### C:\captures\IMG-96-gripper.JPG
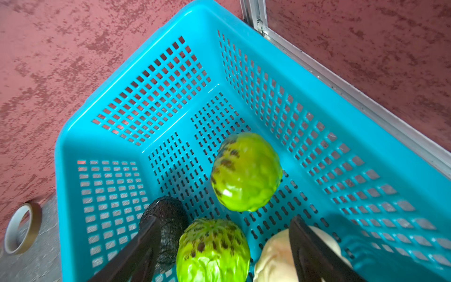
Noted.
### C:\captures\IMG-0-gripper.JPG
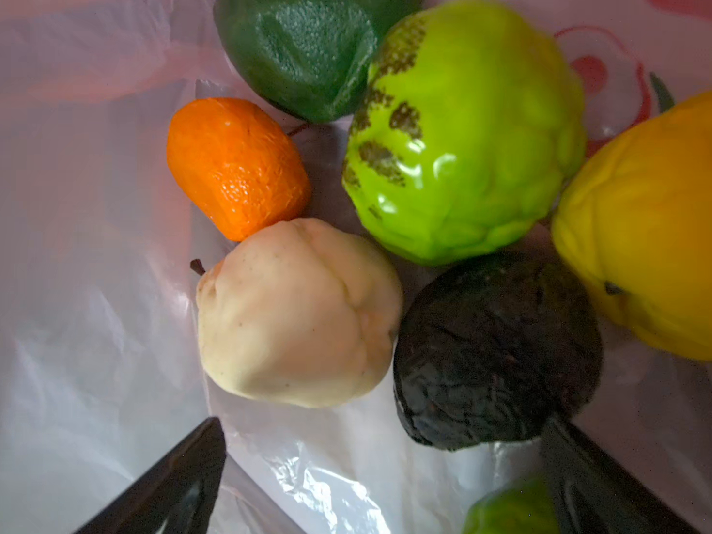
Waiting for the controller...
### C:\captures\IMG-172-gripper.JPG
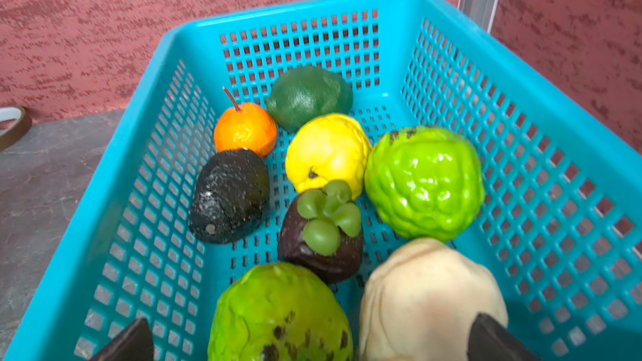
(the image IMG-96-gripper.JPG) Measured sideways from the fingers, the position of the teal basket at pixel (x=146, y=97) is 11 cm left.
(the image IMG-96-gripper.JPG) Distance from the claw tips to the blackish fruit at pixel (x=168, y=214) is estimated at 12 cm.
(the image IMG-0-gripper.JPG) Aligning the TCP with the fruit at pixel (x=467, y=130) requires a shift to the right.
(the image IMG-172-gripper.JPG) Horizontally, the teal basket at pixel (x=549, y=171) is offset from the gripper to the right.
